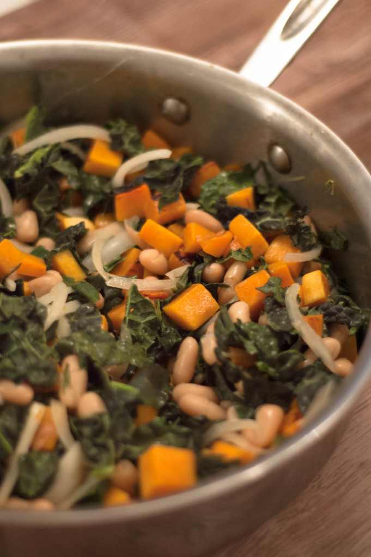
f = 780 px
how far is the diced butternut squash at <165, 470> from the cannellini bean at <72, 382> in real life
Answer in a sentence.
My estimate is 47 millimetres.
How far apart are the sliced onion at <65, 137> and the surface at <51, 125> in real space, point to point? Answer in a sentence.
I get 15 millimetres.
how far away is the cannellini bean at <72, 382> from the camera in this shot
Answer in a sentence.
It's roughly 254 millimetres from the lens.
Looking from the camera, how much further away is the sliced onion at <65, 137> than the diced butternut squash at <165, 470>? Tell me briefly.
Around 102 millimetres, I think.
